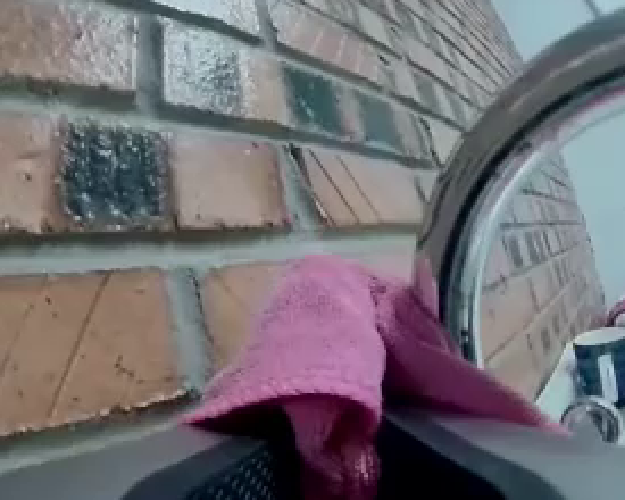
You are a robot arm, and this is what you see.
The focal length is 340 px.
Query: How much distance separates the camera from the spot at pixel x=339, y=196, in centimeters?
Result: roughly 20.1 centimeters
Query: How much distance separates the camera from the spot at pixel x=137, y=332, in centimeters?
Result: roughly 11.3 centimeters
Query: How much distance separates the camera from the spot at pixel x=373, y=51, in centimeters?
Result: roughly 28.1 centimeters
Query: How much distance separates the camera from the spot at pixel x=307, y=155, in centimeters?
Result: roughly 19.0 centimeters
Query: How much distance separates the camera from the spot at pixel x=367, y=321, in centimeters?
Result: roughly 10.2 centimeters
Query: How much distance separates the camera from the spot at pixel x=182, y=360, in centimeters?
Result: roughly 12.1 centimeters
